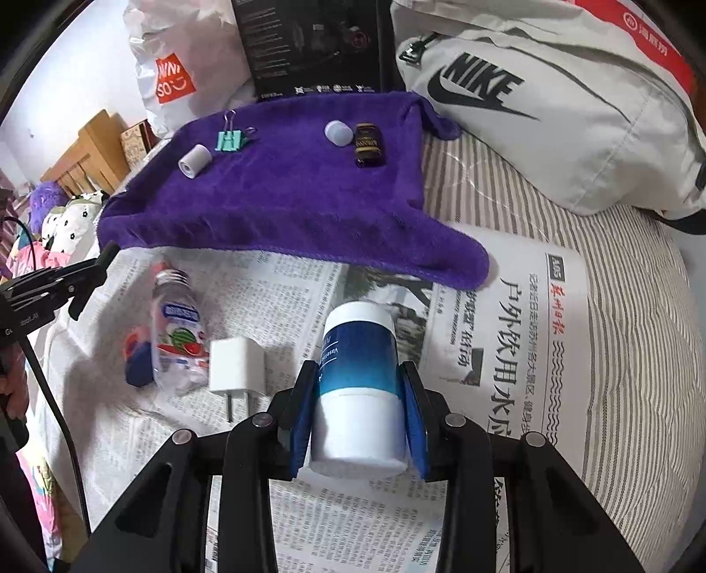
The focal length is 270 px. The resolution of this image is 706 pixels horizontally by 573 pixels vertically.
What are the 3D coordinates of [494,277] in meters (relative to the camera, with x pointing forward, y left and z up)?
(0.162, -0.088, 0.014)

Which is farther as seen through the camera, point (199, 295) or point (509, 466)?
point (199, 295)

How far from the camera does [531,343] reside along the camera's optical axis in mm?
140

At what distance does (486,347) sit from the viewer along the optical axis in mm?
143

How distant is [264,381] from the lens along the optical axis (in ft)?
0.46

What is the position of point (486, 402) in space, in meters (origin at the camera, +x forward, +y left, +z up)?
(0.129, -0.070, -0.056)

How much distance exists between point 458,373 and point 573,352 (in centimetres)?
8.3

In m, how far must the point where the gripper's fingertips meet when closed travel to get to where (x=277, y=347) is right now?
0.06

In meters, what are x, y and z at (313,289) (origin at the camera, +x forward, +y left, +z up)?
(0.173, 0.030, 0.006)

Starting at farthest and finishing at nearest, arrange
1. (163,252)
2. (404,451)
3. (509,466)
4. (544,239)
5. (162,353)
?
(163,252), (544,239), (162,353), (404,451), (509,466)

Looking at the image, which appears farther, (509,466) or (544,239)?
(544,239)

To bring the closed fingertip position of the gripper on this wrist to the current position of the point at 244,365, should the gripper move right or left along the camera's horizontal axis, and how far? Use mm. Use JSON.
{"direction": "left", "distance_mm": 60}

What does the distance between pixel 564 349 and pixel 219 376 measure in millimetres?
203

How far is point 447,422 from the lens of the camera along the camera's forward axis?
7.8 cm

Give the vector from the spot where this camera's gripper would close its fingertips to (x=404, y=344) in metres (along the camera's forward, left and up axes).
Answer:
(0.022, -0.025, 0.011)

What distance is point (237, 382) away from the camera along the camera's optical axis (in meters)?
0.12

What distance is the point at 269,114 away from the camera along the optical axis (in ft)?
0.90

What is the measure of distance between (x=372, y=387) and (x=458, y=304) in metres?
0.09

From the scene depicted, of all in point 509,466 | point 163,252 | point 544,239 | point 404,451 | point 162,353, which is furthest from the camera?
point 163,252

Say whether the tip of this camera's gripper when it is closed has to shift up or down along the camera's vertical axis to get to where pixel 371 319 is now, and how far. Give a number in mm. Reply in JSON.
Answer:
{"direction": "up", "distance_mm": 28}

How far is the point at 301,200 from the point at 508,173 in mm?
201

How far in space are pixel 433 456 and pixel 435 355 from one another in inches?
3.23

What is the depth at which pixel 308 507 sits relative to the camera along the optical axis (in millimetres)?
107

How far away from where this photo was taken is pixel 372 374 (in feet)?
0.33

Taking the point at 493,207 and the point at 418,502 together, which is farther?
the point at 493,207

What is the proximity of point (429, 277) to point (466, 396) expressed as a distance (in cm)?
7.5

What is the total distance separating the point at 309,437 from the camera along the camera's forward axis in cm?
8.8
